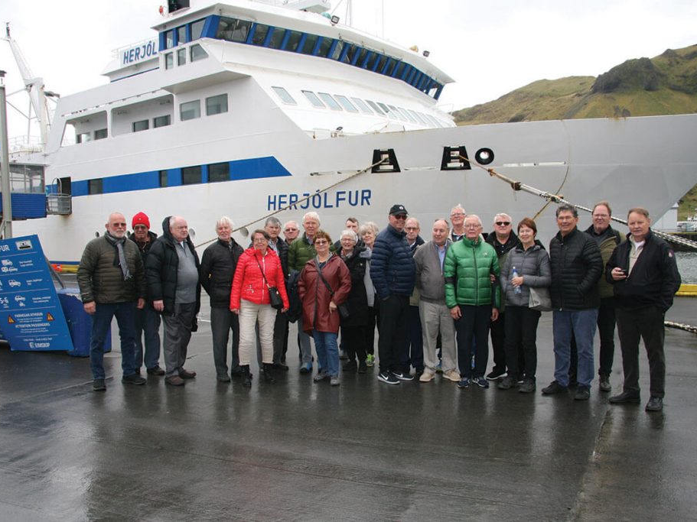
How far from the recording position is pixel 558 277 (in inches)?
195

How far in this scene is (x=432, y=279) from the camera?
5468mm

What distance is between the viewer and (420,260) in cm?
556

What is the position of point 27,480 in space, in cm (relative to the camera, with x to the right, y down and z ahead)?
(-193, 133, 346)

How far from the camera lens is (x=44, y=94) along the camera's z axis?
22.1 metres

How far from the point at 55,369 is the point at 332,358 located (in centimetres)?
309

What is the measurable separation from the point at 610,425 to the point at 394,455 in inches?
66.4

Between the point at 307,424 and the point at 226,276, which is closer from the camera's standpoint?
the point at 307,424

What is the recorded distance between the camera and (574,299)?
4880 millimetres

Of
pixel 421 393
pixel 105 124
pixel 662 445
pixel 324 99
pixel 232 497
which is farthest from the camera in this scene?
pixel 105 124

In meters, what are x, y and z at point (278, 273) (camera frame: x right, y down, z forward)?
(-0.68, 0.12, 5.58)

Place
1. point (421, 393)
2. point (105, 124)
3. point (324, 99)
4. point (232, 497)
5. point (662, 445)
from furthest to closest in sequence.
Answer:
1. point (105, 124)
2. point (324, 99)
3. point (421, 393)
4. point (662, 445)
5. point (232, 497)

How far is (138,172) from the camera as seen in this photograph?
15444mm

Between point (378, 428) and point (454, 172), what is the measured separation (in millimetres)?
7544

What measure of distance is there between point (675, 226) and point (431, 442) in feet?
276

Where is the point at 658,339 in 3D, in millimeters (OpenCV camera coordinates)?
(2432, 619, 4545)

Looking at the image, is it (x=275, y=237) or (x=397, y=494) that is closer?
(x=397, y=494)

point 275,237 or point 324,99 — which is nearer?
point 275,237

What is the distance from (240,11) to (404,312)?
10633 mm

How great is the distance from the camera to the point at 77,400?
509 cm

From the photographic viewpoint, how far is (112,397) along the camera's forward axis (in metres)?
5.20

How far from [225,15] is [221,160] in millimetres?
3426

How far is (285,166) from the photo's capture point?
1243cm
